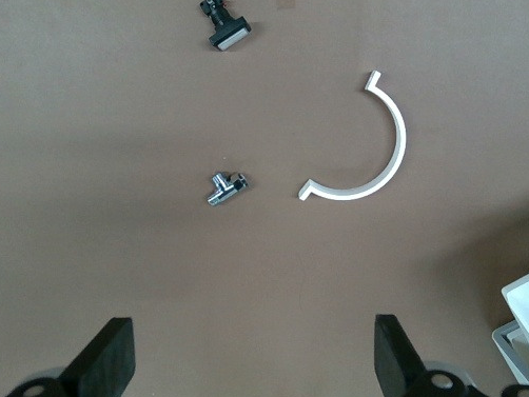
How far do I need to slide sideways to line up with the small silvery metal fitting seen at (224, 187)?
left: 69 mm
Teleop check: in the wrist view, should I jog up or down to line up with the small silvery metal fitting seen at (224, 187), and how far?
up: 4 mm
Along the line the hand is pointing, how far ahead of the fingertips does the small silvery metal fitting seen at (224, 187) lie?
395 mm
